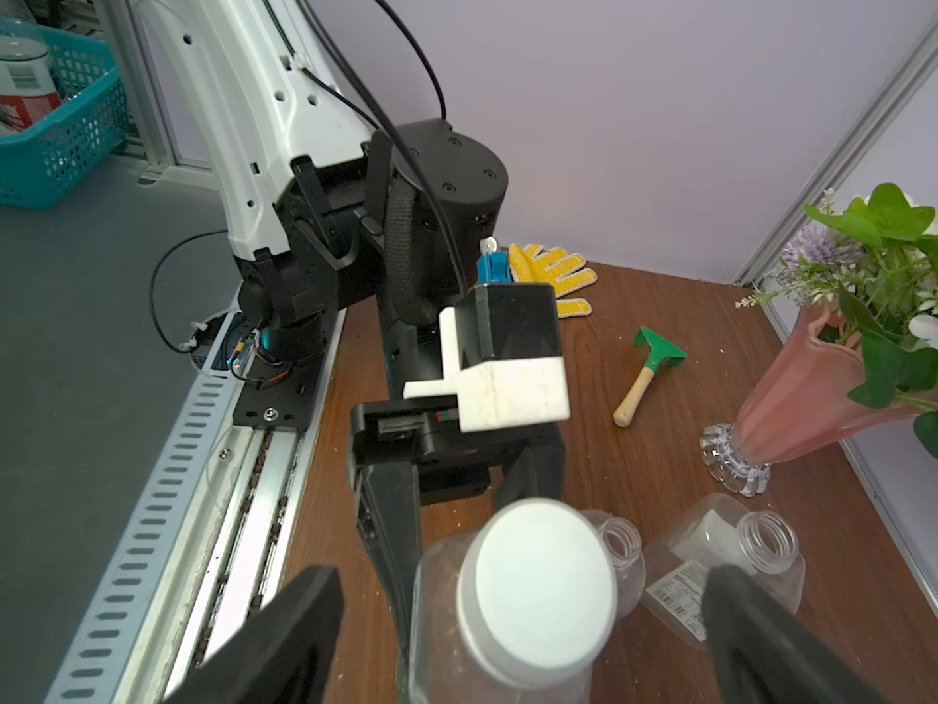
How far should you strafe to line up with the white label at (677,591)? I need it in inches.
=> I'd say 5.9 in to the right.
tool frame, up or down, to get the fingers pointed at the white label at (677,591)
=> The gripper should go down.
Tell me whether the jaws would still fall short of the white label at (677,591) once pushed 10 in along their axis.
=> no
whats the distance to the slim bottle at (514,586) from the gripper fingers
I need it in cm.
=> About 0.9 cm from the slim bottle at (514,586).
